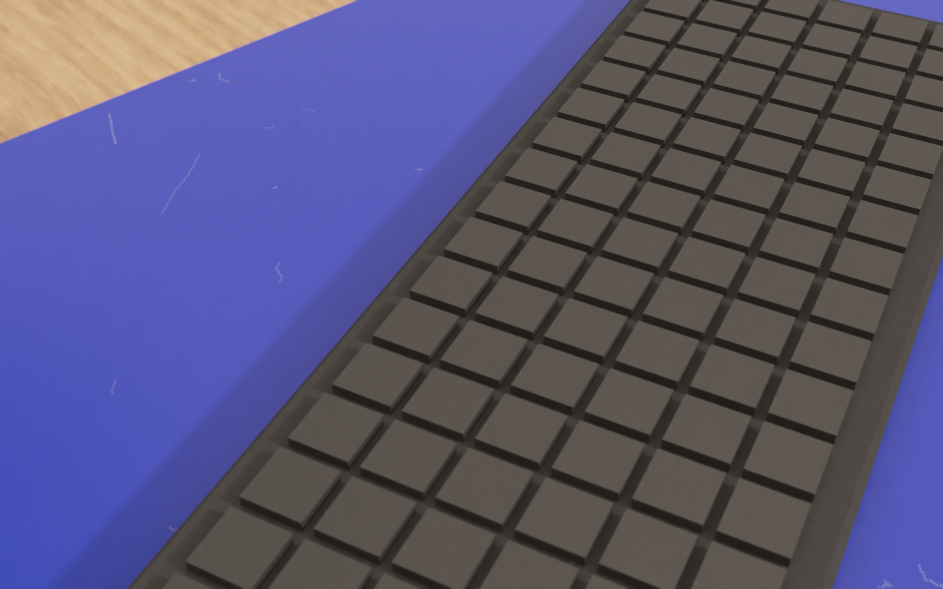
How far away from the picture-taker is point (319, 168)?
38.0 cm

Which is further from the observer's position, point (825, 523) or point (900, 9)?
point (900, 9)

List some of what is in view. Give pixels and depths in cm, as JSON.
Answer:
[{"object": "keyboard", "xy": [625, 331], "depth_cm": 30.3}]

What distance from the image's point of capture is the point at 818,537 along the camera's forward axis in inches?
10.03

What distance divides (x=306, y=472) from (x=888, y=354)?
0.145 meters

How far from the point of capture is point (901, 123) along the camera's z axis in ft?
1.211

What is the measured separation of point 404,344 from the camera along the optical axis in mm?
295

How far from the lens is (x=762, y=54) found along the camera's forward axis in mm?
400

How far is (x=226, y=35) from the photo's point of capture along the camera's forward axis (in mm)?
1933

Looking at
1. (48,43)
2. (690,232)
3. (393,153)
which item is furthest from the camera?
(48,43)

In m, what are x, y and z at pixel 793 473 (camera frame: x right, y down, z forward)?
(0.071, 0.039, 0.264)

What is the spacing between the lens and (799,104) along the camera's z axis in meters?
0.377

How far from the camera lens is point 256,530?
25.2cm

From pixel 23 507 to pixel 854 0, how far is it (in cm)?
35.4

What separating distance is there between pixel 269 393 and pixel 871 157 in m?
0.193

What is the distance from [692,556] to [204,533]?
0.339 feet

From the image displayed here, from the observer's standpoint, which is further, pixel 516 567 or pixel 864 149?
pixel 864 149

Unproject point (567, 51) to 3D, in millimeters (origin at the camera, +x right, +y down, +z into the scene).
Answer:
(35, -88, 435)
